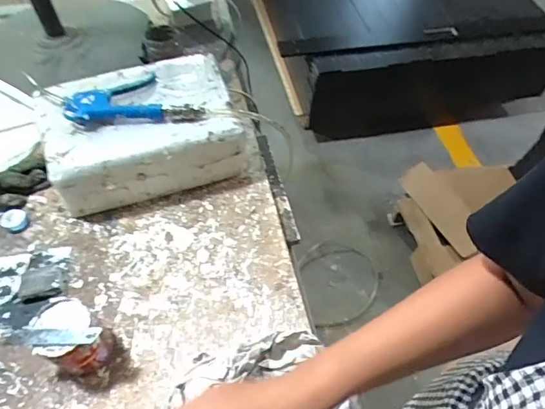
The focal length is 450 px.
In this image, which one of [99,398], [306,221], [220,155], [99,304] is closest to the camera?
[99,398]

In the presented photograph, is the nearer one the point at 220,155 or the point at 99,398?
the point at 99,398

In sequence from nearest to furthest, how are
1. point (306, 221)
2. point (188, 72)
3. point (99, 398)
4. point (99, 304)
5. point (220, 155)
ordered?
1. point (99, 398)
2. point (99, 304)
3. point (220, 155)
4. point (188, 72)
5. point (306, 221)

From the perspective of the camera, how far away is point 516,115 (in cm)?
222.3

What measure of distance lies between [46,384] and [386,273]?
130.2 centimetres

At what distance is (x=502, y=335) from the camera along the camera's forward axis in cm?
41.7

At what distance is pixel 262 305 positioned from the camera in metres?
0.571

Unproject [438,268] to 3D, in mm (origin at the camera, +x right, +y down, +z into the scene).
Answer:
(558, 216, 1515)

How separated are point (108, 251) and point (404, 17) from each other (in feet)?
7.305

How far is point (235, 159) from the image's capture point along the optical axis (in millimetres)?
669

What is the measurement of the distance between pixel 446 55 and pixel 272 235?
1.586 metres

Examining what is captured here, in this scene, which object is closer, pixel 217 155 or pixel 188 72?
pixel 217 155

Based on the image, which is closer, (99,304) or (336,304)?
(99,304)

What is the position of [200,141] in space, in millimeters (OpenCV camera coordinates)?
(-98, -86, 619)

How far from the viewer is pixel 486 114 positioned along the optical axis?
7.139ft

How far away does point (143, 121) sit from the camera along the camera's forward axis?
25.18 inches

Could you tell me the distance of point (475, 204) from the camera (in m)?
1.899

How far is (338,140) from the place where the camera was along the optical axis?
2132 mm

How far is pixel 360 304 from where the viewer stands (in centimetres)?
155.5

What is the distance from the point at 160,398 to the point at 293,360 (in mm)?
157

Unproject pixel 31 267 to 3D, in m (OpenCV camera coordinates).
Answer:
(-0.332, 0.087, 0.622)

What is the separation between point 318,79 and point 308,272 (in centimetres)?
90.3

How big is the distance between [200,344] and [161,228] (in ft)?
0.625
